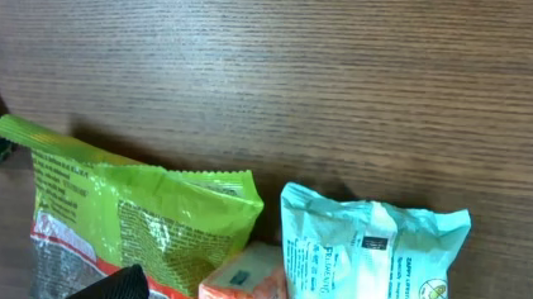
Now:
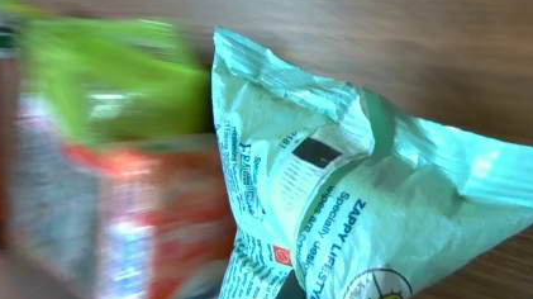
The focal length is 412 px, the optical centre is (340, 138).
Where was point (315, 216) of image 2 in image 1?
moved
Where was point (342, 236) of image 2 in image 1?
moved
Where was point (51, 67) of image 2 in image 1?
[89, 196]
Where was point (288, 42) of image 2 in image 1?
[333, 167]
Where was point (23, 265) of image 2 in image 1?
out of view
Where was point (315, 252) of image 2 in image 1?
moved
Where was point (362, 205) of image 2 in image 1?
moved
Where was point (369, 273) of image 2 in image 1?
moved
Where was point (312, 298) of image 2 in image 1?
on the gripper
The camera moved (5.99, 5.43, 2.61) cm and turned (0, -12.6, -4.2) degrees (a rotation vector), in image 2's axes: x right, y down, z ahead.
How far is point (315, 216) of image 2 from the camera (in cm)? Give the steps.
In image 1: it moved, so can't triangulate
Depth by eye ≈ 7.4 cm
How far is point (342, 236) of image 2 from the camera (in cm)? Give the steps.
In image 1: it moved, so can't triangulate
Depth by eye ≈ 7.0 cm
